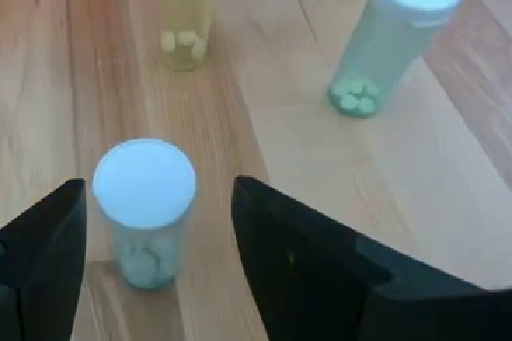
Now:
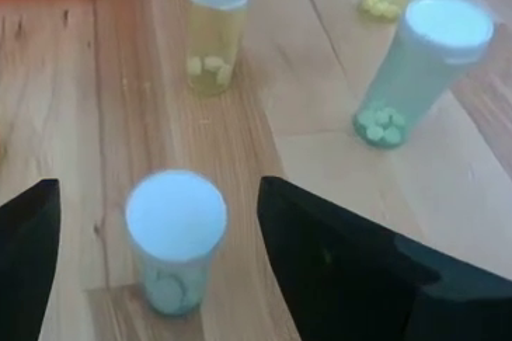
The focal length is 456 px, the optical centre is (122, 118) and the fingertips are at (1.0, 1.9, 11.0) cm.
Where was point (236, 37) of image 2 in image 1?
[208, 9]
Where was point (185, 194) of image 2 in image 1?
[155, 161]
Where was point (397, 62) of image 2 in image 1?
[369, 29]
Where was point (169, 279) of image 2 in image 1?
[142, 253]
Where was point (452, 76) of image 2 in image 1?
[423, 42]
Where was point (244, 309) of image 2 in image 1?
[220, 282]
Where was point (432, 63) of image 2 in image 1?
[402, 28]
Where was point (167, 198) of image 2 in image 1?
[137, 166]
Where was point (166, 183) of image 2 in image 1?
[135, 150]
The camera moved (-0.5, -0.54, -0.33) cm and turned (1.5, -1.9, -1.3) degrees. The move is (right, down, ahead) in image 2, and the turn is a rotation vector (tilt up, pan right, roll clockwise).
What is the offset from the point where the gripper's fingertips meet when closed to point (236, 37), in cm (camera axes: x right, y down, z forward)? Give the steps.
Same point in image 1: (208, 9)
Lens distortion: small
With the camera's turn undone = (208, 9) rotated by (-1.5, 1.9, 1.3) degrees = (226, 23)
Shift in y = 23 - 37 = -14 px
Pixels from centre = 23 - 118 = -95 px
Depth = (focal length * move down - pixels from centre * move ahead) / shift = (456 * (-0.54) - (-95) * (-0.33)) / (-14) = (-246.24 - 31.35) / (-14) = -277.59 / (-14) = 19.8 cm
Right of the camera = (x - centre x) * depth / focal length = (236 - 122) * 19.8 / 456 = 5.0 cm
Down from the camera = (y - centre y) * depth / focal length = (37 - 118) * 19.8 / 456 = -3.5 cm
Offset = (right, down, depth) - fingertips = (5.0, -3.5, 19.8) - (1.0, 1.9, 11.0) = (4.0, -5.4, 8.8) cm
If I closed now, would that point be between the fingertips? no
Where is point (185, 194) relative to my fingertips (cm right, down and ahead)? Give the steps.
Same point in image 1: (155, 161)
Lens distortion: small
With the camera's turn undone = (155, 161) rotated by (-1.5, 1.9, 1.3) degrees = (169, 174)
Shift in y = 174 - 194 = -20 px
Pixels from centre = 174 - 118 = 56 px
Depth = (focal length * move down - pixels from centre * move ahead) / shift = (456 * (-0.54) - 56 * (-0.33)) / (-20) = (-246.24 - (-18.48)) / (-20) = -227.76 / (-20) = 11.4 cm
Right of the camera = (x - centre x) * depth / focal length = (185 - 122) * 11.4 / 456 = 1.6 cm
Down from the camera = (y - centre y) * depth / focal length = (194 - 118) * 11.4 / 456 = 1.9 cm
Offset = (right, down, depth) - fingertips = (1.6, 1.9, 11.4) - (1.0, 1.9, 11.0) = (0.6, 0.0, 0.4) cm
If I closed now, would that point be between the fingertips? yes
